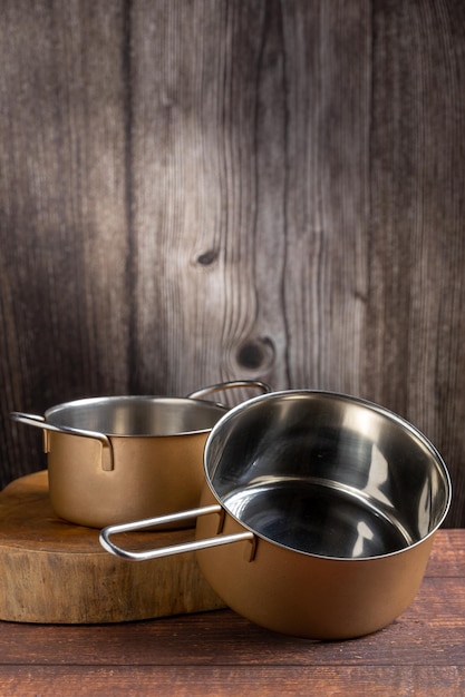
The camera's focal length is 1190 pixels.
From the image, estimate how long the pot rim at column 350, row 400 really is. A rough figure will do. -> 7 inches
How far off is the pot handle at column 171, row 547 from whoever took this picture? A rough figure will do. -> 29 inches
